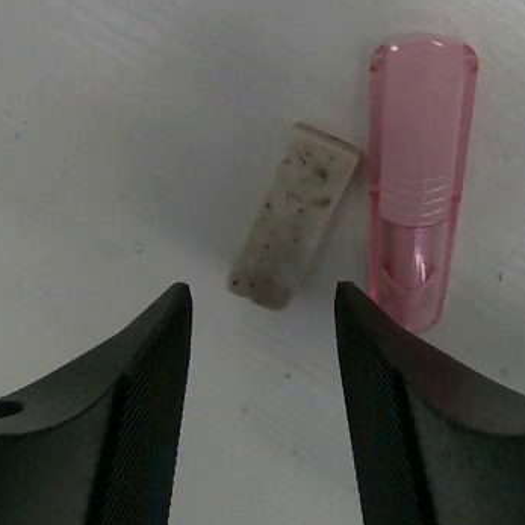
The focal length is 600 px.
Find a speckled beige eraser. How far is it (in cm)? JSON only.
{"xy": [319, 164], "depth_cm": 16.4}
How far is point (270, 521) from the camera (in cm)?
22.2
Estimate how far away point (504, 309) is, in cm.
17.7
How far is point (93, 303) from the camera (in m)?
0.204
